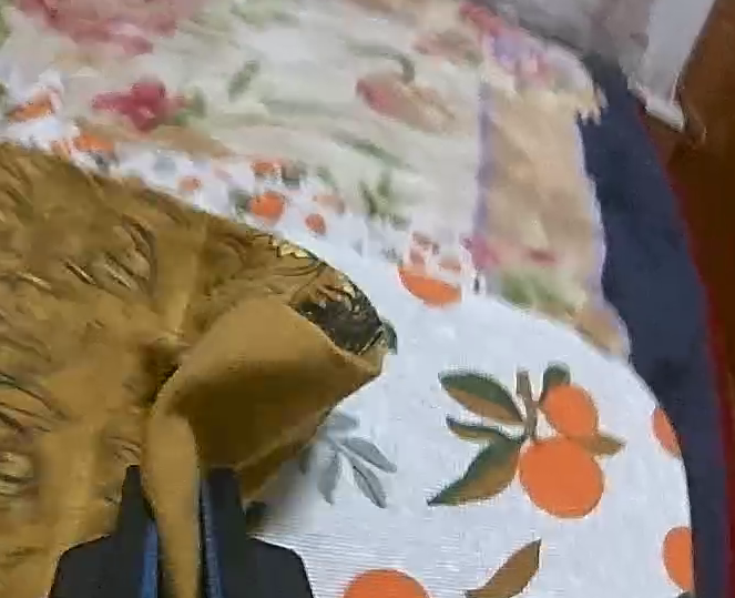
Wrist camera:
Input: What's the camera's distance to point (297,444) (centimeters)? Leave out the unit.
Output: 14.1
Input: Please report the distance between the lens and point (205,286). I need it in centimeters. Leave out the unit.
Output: 16.8
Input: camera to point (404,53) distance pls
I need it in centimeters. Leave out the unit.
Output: 96.4
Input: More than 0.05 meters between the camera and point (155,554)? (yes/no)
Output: yes
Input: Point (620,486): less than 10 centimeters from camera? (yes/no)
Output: no
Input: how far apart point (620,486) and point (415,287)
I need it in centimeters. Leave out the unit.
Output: 8.4
